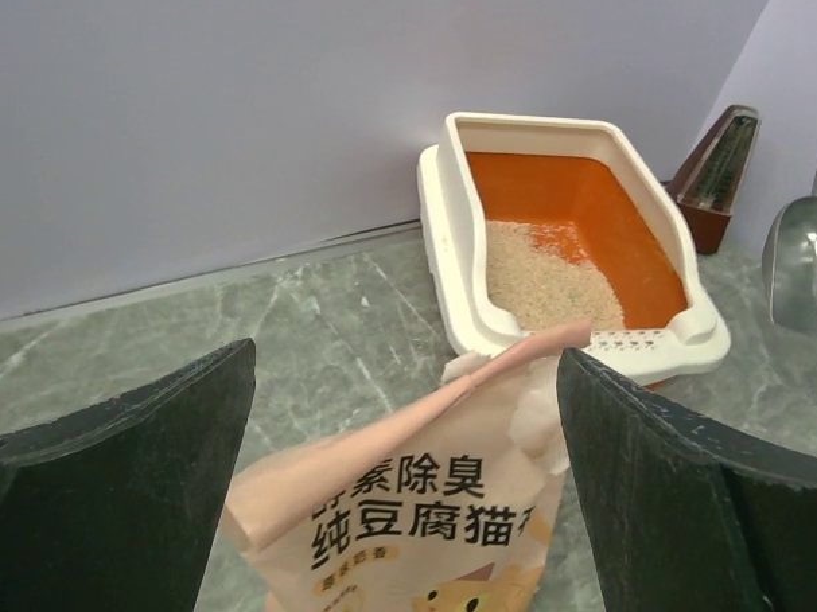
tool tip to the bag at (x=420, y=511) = 0.18 m.
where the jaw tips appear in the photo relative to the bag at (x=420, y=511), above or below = Above.
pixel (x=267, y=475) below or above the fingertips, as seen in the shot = Below.
